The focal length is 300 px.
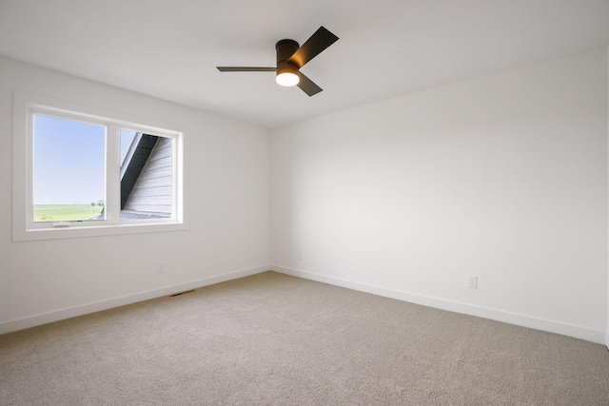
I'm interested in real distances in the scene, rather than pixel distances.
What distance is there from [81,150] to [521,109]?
443 centimetres

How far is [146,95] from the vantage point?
11.4ft

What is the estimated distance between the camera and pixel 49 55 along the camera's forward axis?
2.55m

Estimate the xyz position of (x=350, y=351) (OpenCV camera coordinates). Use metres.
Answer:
(0.35, 1.14, 2.29)

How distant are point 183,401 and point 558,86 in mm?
3729

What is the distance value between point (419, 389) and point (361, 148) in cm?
277

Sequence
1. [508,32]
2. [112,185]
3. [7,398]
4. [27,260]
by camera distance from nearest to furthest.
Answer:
[7,398], [508,32], [27,260], [112,185]

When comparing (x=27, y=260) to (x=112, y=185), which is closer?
(x=27, y=260)

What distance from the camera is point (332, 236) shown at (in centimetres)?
420

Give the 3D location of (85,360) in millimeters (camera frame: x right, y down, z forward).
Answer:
(-1571, 1131, 2139)

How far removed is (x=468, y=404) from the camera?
66.8 inches

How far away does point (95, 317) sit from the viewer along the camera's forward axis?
294 cm

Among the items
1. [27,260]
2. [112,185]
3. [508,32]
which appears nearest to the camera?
[508,32]

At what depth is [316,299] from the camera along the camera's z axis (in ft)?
11.4

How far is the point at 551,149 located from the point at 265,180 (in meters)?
3.66

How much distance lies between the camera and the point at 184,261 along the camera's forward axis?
3859 mm

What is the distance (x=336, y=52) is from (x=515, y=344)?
279 centimetres

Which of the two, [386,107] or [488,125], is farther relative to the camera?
[386,107]

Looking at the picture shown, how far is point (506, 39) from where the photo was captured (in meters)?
2.30

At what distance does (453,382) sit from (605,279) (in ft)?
5.49

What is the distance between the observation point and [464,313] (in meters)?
3.05

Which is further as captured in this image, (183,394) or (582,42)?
(582,42)

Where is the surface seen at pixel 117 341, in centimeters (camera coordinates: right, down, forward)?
(-152, 113, 243)
